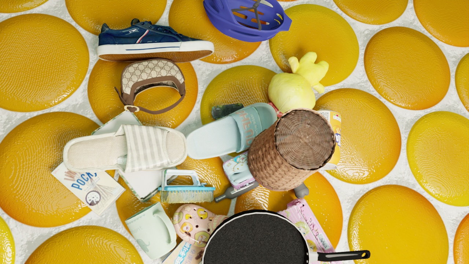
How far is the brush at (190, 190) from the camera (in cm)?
77.7
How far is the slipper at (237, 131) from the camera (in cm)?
82.0
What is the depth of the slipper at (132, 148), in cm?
75.3
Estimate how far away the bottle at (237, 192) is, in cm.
81.6
